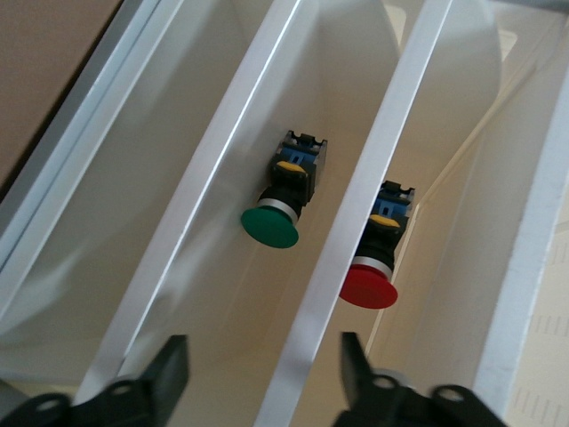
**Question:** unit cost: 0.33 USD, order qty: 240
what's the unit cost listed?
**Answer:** The unit cost is 0.33 USD.

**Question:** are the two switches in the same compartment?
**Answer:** No, a divider separates them.

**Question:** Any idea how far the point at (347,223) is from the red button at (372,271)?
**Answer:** 9 cm

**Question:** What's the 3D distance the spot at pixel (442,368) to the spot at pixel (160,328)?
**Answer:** 13 cm

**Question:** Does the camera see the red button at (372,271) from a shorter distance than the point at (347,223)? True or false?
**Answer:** false

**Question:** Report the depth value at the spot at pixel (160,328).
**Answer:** 16 cm

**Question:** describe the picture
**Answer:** A gripper's dark fingers reach over off-white divided compartments holding two push-button switches, one green and one red.

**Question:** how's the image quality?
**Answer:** Slightly soft, with fairly dim lighting.

